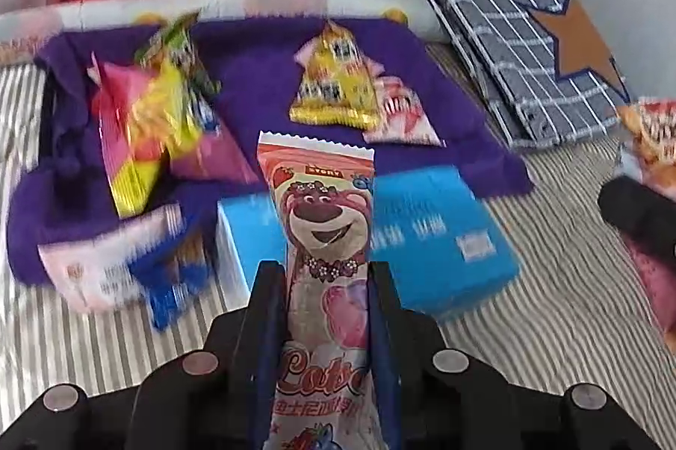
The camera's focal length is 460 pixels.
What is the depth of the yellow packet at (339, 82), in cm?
35.8
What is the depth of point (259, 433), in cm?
6.7
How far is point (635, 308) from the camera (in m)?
0.306
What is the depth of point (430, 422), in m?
0.065
